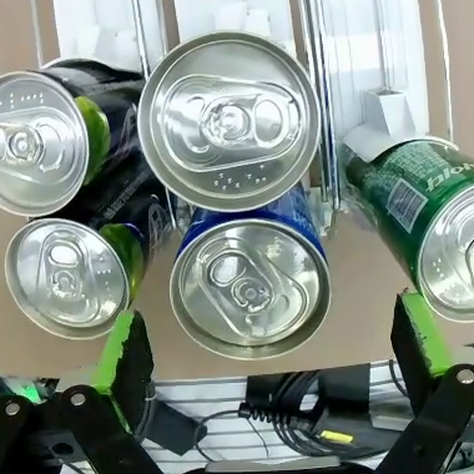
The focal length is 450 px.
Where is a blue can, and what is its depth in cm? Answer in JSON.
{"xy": [251, 276], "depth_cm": 13.7}
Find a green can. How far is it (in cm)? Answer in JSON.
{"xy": [462, 226], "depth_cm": 12.7}
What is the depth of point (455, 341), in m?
0.31
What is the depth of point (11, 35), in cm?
25.5
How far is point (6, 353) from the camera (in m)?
0.33
